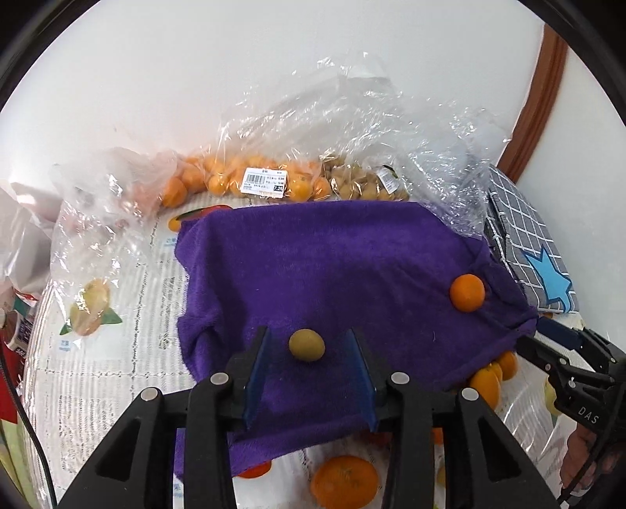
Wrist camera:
If a hook dragged the orange at 466,293 horizontally until it reached the nearer side edge of the picture, would it move left or right? -> right
Tallying items from right to left across the image, does the orange at 466,293 get tallied before the small yellow-brown fruit at 306,343? -> yes
